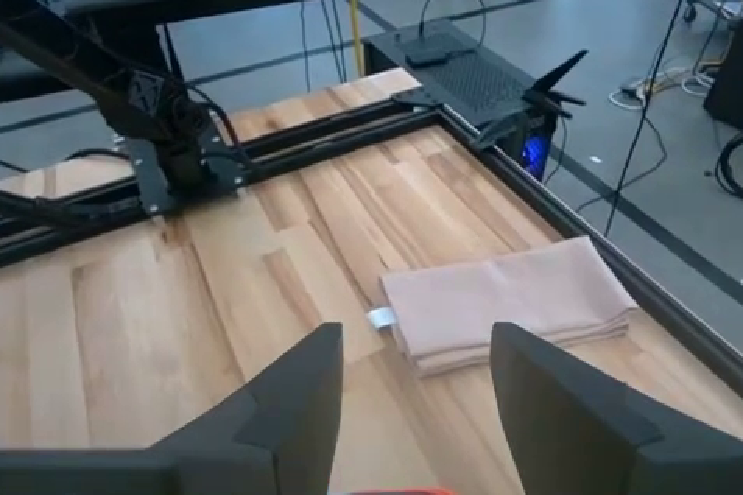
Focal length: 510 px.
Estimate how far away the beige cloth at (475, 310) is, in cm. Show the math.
Real size ≈ 23.0 cm
Edges: (392, 327), (617, 282)
Apparent size = √((617 − 392)² + (327 − 282)²) = 229 px
Depth = focal length × real size ÷ apparent size = 510 × 23.0 ÷ 229 = 51.2 cm
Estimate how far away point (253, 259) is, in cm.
57.9
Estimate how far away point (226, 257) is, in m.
0.580
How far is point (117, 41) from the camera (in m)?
0.813
